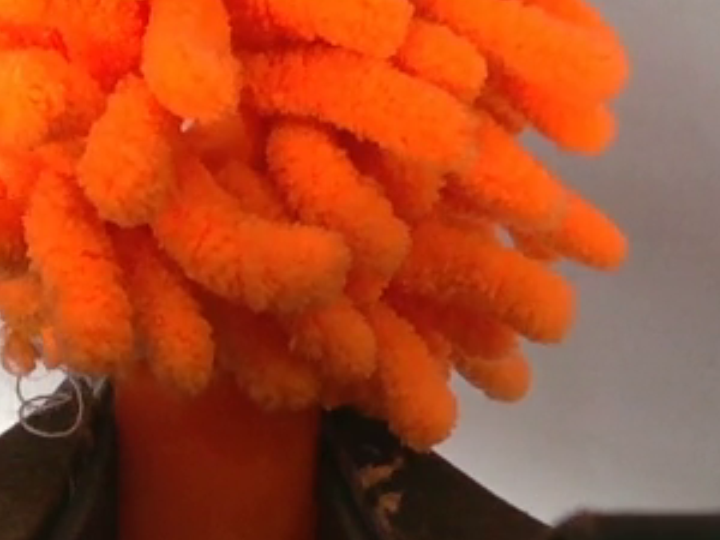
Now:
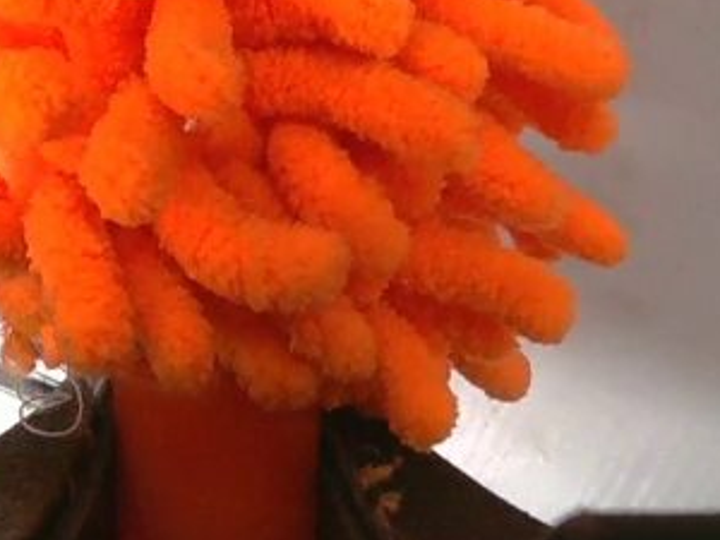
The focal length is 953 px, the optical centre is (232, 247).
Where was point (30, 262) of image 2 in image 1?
moved
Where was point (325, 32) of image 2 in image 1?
moved
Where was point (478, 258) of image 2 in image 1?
moved
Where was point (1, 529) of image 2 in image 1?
on the gripper
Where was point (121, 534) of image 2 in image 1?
on the gripper
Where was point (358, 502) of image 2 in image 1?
on the gripper
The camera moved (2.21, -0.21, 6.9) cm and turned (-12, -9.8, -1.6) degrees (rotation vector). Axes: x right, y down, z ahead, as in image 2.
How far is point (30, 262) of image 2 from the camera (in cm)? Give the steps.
Same point in image 1: it moved, so can't triangulate
Depth ≈ 9.7 cm
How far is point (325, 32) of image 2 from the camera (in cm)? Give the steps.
Same point in image 1: it moved, so can't triangulate
Depth ≈ 9.4 cm
